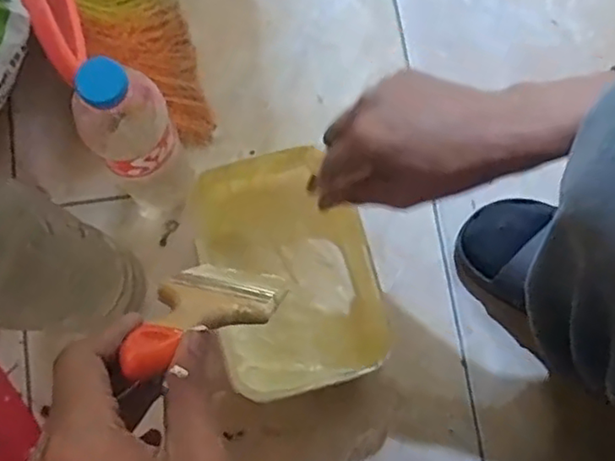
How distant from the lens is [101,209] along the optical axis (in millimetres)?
592

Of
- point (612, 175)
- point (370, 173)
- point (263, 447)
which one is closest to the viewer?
point (612, 175)

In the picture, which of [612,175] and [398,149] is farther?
[398,149]

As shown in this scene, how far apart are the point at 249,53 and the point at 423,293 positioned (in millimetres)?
296

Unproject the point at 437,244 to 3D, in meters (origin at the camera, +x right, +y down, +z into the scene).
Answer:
(0.125, 0.013, 0.601)

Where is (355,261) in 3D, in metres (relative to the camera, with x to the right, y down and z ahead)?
(0.045, 0.029, 0.584)

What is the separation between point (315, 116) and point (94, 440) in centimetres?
45.9

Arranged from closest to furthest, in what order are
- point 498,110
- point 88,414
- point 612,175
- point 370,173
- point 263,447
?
1. point 612,175
2. point 88,414
3. point 498,110
4. point 370,173
5. point 263,447

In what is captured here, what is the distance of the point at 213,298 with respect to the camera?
37.2 cm

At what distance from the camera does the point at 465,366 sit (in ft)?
1.91

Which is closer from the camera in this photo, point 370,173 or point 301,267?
point 370,173

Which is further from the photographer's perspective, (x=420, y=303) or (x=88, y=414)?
(x=420, y=303)

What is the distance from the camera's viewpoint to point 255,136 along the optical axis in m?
0.63

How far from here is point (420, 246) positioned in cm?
60.0

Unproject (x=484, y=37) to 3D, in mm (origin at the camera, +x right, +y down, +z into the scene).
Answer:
(185, -202, 654)

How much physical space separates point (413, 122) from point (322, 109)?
264 mm

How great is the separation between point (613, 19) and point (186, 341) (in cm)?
59.5

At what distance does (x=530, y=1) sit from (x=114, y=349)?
0.59 m

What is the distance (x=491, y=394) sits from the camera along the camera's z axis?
578mm

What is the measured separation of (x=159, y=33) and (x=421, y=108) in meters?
0.34

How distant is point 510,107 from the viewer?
375mm

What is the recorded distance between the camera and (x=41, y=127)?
1.925 feet

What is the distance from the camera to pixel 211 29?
2.080ft
